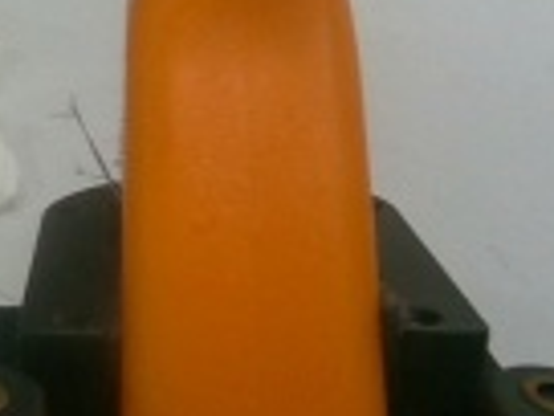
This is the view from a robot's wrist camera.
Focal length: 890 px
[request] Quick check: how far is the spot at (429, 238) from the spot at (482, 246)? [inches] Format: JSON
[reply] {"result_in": 0.5}
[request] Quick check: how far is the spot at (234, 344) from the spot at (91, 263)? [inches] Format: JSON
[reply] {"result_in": 0.8}
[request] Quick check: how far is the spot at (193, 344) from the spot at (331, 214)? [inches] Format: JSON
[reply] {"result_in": 0.7}
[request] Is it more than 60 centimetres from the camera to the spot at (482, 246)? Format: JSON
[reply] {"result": false}
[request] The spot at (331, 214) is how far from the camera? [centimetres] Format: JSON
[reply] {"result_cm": 7.8}
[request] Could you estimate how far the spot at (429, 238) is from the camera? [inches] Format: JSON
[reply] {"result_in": 9.9}
